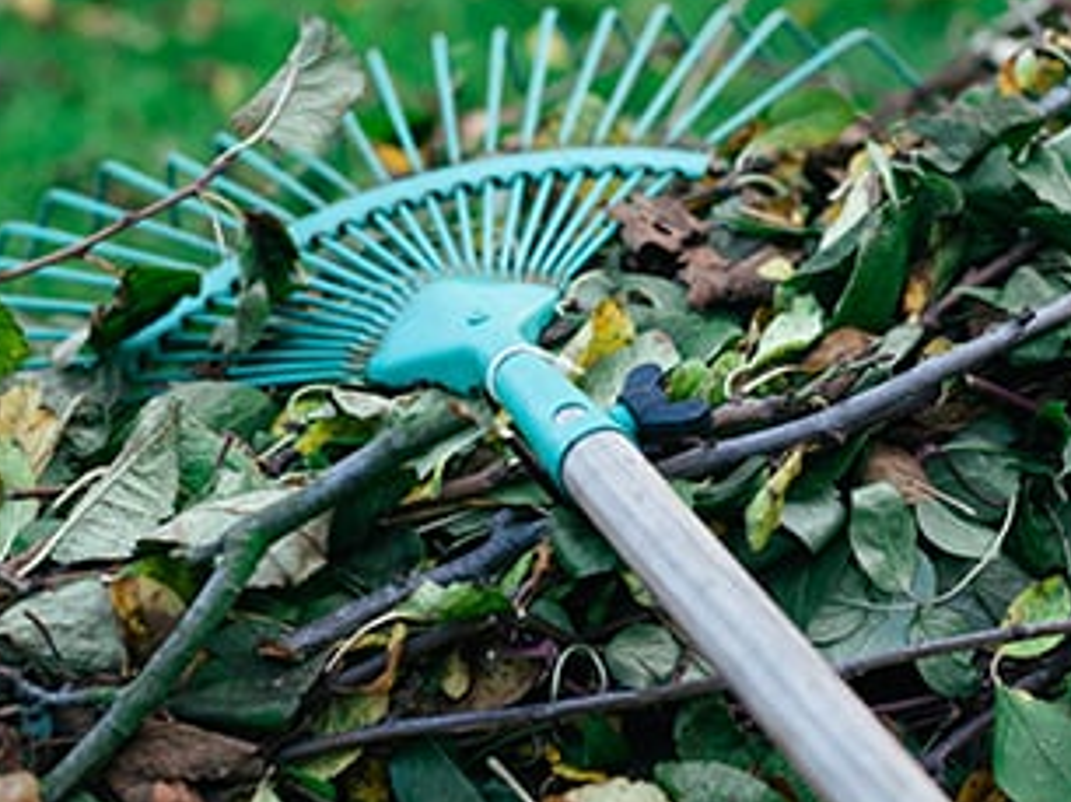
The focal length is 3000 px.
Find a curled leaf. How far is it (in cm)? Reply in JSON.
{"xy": [306, 92], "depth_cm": 127.7}
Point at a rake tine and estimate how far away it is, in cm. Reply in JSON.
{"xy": [586, 78], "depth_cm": 149.5}
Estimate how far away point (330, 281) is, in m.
1.402
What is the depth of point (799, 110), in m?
1.439
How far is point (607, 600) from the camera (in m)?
1.214
